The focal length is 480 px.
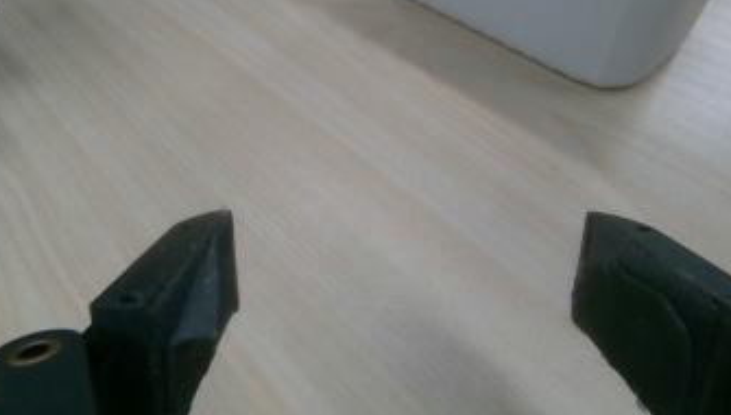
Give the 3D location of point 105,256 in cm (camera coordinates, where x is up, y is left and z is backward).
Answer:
(-1.9, 10.0, -18.1)

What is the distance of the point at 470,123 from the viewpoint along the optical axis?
198 mm

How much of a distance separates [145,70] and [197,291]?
198 mm

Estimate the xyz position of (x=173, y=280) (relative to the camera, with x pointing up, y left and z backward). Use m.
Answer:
(-0.011, 0.029, -0.071)

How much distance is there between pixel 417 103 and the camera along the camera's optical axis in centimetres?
20.6

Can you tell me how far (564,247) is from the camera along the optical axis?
0.164 meters

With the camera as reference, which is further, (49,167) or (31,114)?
(31,114)

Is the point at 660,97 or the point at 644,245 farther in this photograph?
the point at 660,97

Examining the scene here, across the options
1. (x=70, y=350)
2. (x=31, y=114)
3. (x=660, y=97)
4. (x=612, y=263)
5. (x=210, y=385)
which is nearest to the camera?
(x=70, y=350)

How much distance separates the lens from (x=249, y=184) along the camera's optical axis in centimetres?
19.2

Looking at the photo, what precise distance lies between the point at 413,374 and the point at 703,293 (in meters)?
0.094

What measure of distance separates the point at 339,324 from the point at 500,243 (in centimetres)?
6.3

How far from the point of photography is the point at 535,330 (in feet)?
0.491

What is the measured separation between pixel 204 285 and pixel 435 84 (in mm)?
159

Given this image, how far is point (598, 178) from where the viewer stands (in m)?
0.177

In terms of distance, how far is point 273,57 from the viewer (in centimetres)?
23.2

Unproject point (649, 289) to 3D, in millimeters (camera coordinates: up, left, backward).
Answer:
(-13, -46, -77)

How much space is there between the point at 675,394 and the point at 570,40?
0.500 ft

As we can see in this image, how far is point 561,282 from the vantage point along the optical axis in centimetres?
15.7

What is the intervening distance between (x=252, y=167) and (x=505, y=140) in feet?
0.341

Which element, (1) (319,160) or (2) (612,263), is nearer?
(2) (612,263)

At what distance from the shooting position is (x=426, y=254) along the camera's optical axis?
168 mm

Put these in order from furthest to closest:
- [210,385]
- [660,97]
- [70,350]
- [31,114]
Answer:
[31,114] > [660,97] > [210,385] > [70,350]
